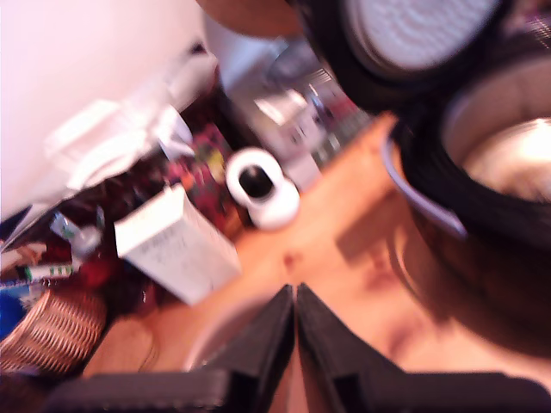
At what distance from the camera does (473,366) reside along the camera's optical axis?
362 millimetres

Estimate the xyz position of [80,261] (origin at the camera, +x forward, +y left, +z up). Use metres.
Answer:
(0.499, 0.252, -0.072)

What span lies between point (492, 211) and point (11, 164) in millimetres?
607

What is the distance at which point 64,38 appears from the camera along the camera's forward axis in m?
0.52

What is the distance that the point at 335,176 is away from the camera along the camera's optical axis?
60.2cm

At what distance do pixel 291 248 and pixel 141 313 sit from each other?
0.806ft

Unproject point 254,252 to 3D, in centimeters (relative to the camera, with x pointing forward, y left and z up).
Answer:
(57.6, 3.6, -7.0)

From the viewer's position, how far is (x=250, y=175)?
20.42 inches

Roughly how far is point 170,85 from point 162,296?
31.0 cm

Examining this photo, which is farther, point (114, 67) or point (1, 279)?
point (114, 67)

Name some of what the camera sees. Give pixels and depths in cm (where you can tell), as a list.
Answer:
- white box (176,244): 46.0 cm
- metallic pot (225,322)
- wooden table (336,219): 54.7 cm

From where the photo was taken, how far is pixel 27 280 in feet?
1.55

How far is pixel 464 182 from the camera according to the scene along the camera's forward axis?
295 millimetres

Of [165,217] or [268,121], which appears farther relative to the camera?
[268,121]

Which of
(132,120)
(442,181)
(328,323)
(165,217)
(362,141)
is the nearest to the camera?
(328,323)

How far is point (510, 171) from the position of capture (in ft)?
1.32

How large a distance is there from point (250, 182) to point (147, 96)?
0.18 metres

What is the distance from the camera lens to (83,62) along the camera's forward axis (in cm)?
55.1
